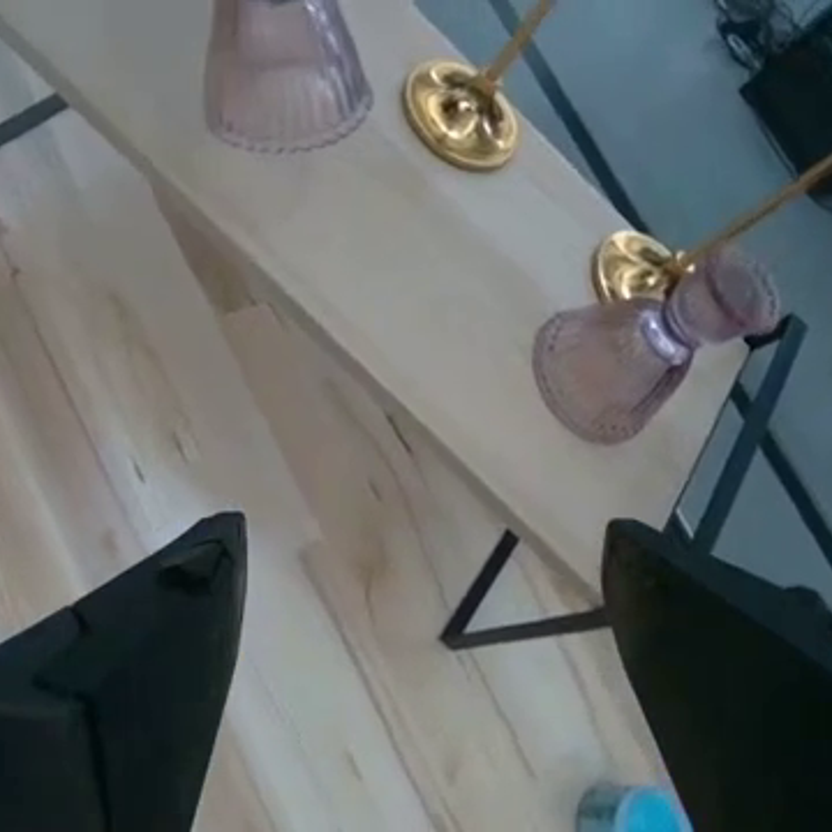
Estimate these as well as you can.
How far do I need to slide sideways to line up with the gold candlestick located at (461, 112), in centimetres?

From here, 4.1 cm to the right.

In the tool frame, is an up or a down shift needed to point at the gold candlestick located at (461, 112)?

Go up.

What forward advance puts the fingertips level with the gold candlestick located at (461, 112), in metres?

Looks like 0.310 m.

